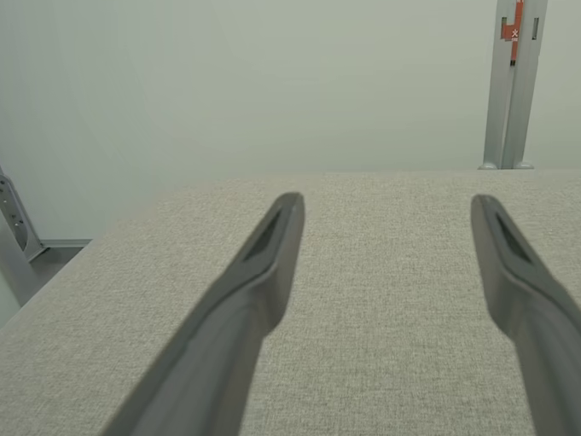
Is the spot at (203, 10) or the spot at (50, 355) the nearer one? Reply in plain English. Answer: the spot at (50, 355)
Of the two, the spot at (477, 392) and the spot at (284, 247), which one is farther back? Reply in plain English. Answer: The spot at (477, 392) is farther.
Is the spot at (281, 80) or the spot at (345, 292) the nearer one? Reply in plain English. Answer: The nearer one is the spot at (345, 292).
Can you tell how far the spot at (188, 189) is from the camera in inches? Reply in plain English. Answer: That's 20.5 inches.
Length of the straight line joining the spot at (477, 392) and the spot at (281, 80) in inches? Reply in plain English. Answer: Roughly 24.8 inches in a straight line.
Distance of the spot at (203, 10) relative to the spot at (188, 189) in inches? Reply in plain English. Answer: I'd say 14.2 inches.
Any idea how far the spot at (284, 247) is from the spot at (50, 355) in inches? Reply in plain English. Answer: Somewhere around 11.4 inches.
